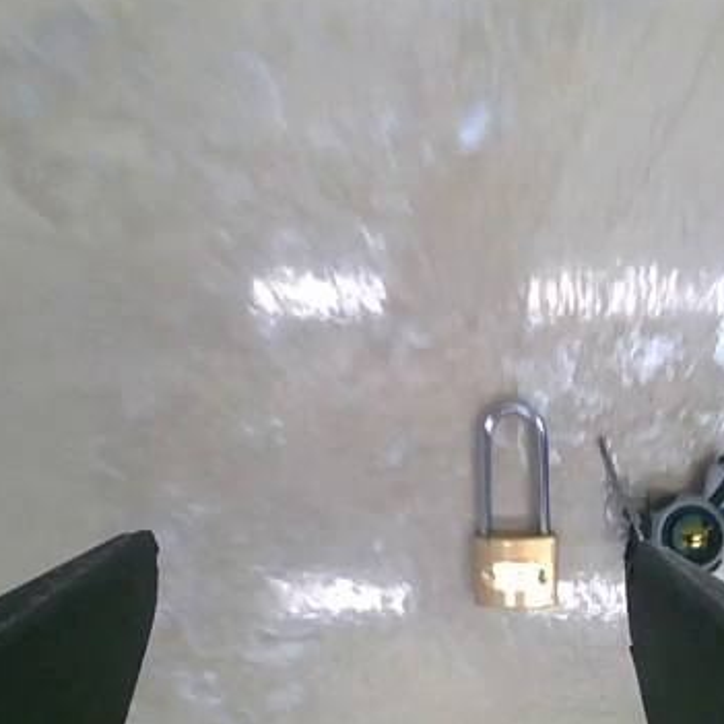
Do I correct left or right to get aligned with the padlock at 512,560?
right
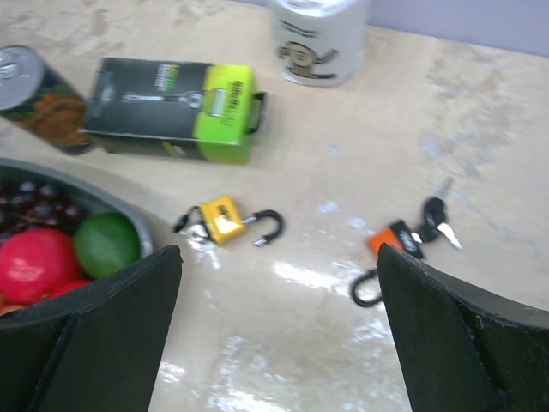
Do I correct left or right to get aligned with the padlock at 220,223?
left
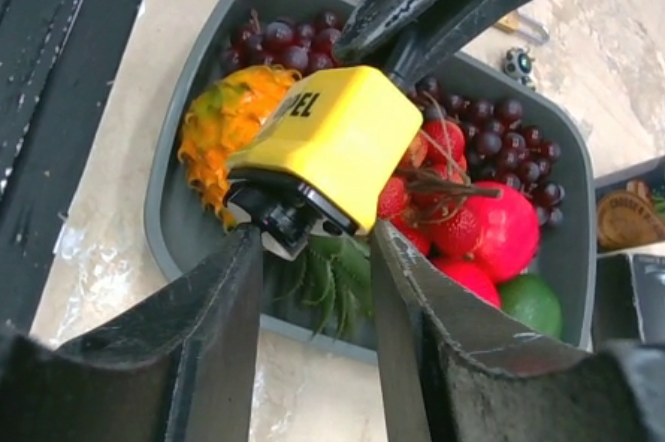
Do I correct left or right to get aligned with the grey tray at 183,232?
left
